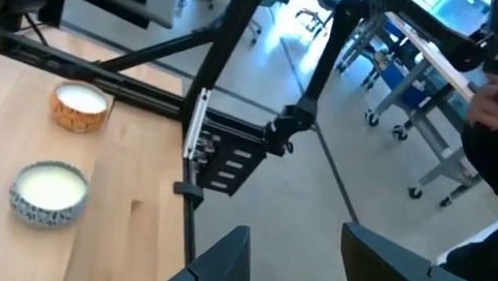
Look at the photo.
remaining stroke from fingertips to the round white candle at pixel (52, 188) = 19.0 centimeters
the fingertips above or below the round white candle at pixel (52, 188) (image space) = below
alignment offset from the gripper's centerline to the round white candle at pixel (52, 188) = 20.8 centimeters left and 6.1 centimeters down
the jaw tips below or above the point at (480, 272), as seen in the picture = above
